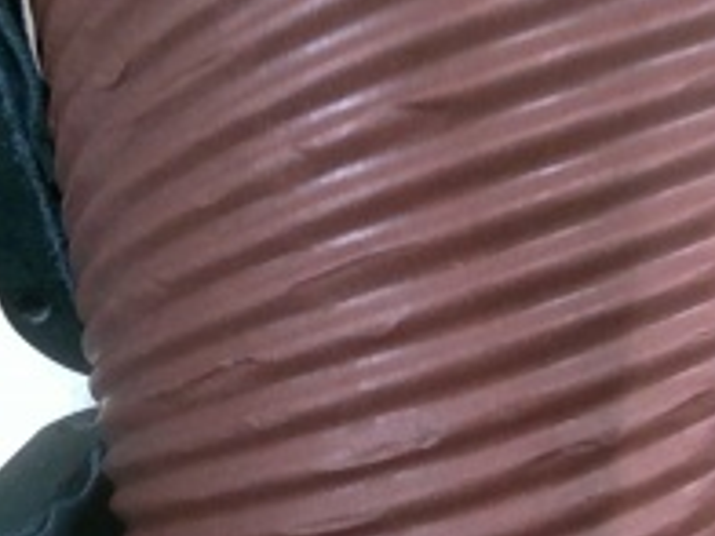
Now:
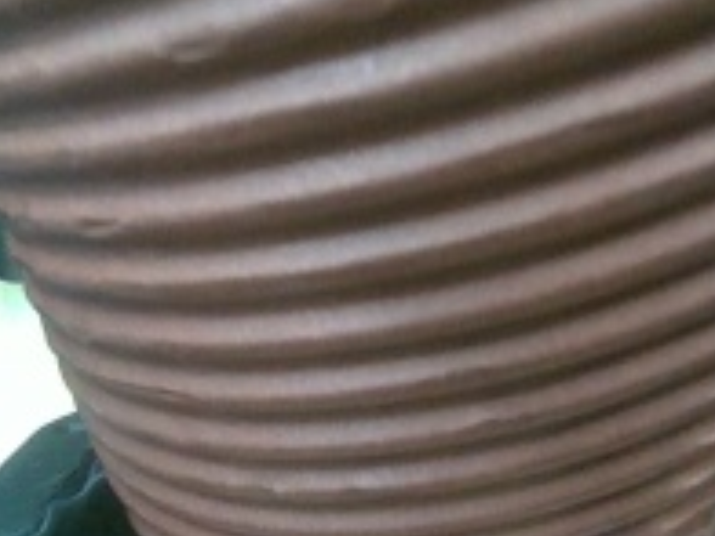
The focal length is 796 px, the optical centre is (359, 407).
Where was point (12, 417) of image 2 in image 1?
out of view
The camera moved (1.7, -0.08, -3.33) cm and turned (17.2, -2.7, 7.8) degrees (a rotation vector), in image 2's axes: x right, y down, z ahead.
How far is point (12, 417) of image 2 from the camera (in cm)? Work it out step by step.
In image 1: out of view, so can't triangulate
Depth: about 26.3 cm
